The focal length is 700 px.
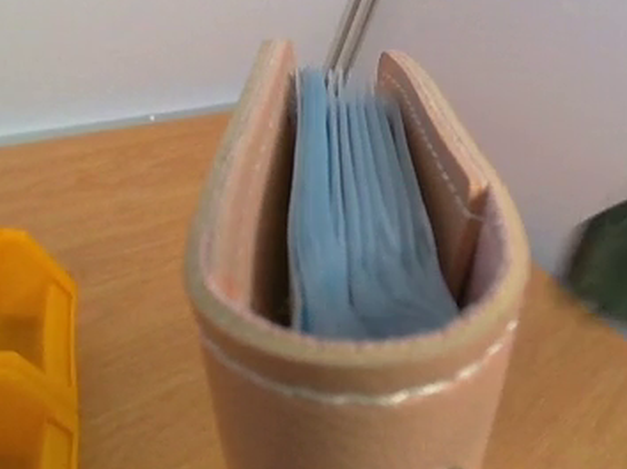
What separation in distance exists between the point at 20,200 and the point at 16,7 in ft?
0.563

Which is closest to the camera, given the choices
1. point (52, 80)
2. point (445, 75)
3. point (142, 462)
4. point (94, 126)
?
point (142, 462)

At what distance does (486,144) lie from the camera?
2.871ft

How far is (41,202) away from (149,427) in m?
0.253

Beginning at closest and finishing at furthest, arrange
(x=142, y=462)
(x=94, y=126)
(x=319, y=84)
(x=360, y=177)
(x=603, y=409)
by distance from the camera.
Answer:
(x=360, y=177)
(x=319, y=84)
(x=142, y=462)
(x=603, y=409)
(x=94, y=126)

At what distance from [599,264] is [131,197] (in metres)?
0.624

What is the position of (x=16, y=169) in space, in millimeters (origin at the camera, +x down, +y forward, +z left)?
(-60, 659, 275)

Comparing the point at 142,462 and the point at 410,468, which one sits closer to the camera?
the point at 410,468

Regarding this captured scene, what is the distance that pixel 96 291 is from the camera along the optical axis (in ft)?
1.877

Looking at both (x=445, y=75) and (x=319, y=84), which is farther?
(x=445, y=75)

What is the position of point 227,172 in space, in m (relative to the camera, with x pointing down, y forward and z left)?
(-0.005, 0.057, 0.007)

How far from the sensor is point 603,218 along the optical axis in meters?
0.095

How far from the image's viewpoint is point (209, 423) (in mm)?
508

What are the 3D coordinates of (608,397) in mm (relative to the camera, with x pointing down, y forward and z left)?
(165, 678, -298)

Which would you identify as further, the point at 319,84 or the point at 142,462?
the point at 142,462

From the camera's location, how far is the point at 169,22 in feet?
2.504

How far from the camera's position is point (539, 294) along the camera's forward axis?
2.562 ft

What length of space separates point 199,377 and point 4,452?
0.150 meters

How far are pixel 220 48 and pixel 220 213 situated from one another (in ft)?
2.708

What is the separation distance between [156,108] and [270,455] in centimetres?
82.3

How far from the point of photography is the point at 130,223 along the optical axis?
649 mm

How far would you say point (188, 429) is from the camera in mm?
498

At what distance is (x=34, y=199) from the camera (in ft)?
2.079
